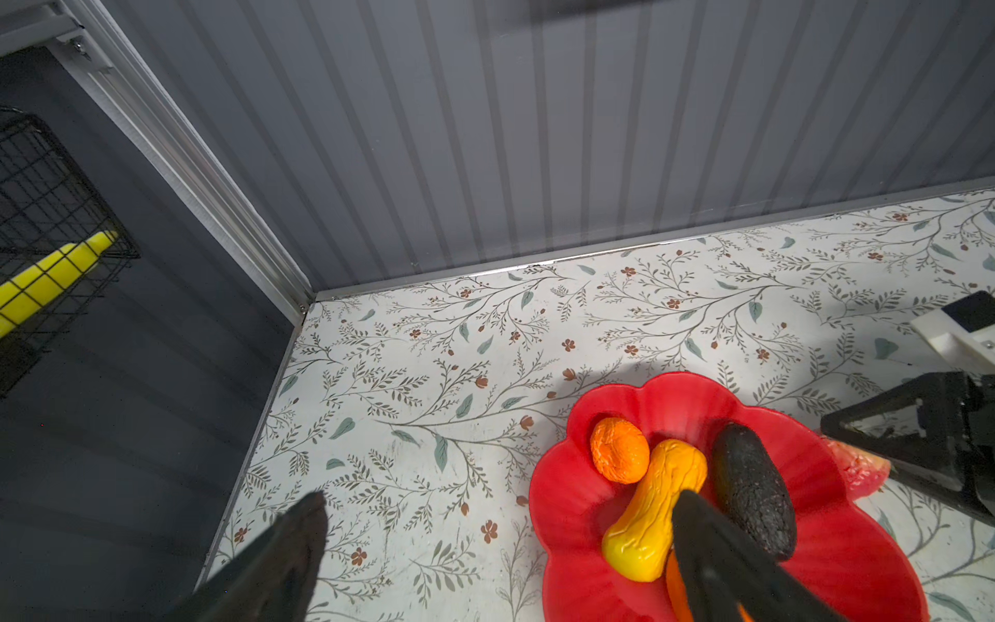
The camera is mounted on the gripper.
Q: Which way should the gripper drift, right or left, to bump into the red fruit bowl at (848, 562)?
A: right
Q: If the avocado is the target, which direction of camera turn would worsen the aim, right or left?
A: left
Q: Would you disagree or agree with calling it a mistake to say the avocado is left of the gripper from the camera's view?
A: agree
